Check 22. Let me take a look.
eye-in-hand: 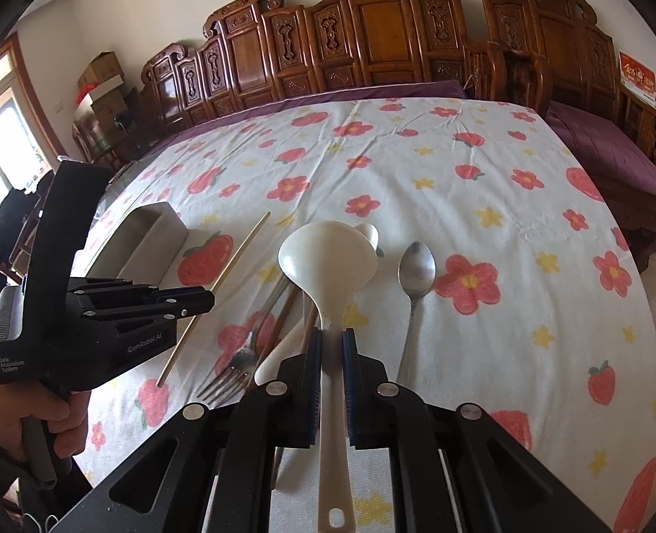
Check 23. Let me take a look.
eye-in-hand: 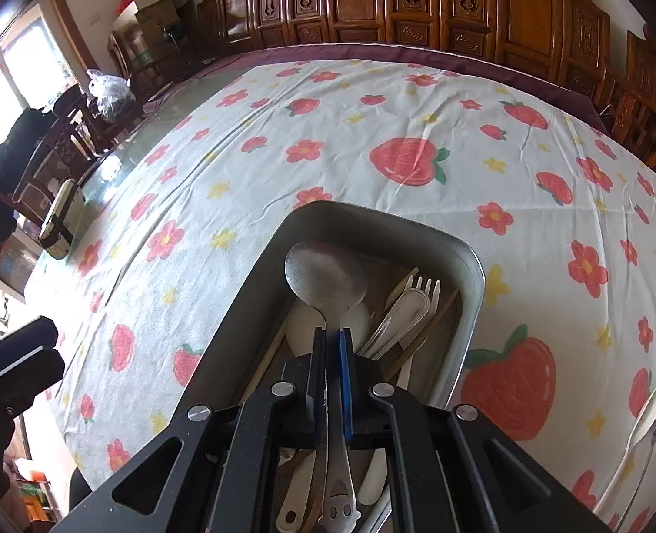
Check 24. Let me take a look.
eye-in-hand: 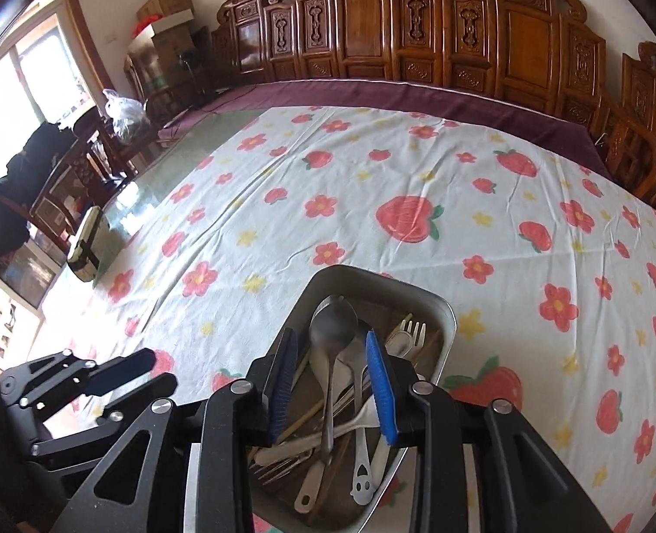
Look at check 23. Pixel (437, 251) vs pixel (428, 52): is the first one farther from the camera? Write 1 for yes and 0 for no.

0

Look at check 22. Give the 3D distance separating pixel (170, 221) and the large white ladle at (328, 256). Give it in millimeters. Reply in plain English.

Estimated: 261 mm.

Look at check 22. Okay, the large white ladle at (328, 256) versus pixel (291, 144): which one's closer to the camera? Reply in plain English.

Pretty sure it's the large white ladle at (328, 256).

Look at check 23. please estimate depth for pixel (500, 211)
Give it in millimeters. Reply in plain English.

200 mm from the camera.

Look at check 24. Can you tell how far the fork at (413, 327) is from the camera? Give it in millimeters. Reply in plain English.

It's roughly 213 mm from the lens.

